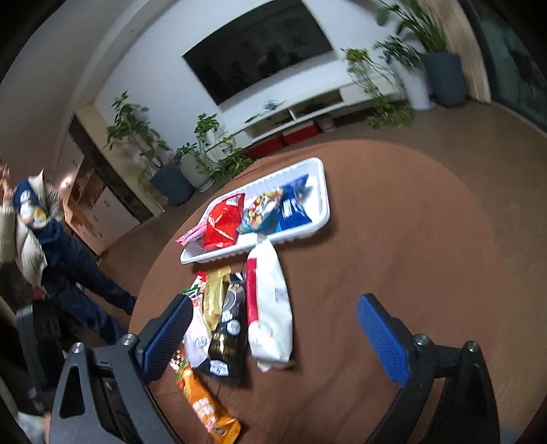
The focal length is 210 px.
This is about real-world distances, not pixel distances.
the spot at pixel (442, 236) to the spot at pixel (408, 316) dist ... 0.10 m
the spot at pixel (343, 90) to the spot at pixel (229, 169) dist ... 1.46 m
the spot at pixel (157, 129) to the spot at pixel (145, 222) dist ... 1.65 m
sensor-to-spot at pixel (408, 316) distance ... 0.14 m
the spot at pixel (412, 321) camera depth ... 0.14 m
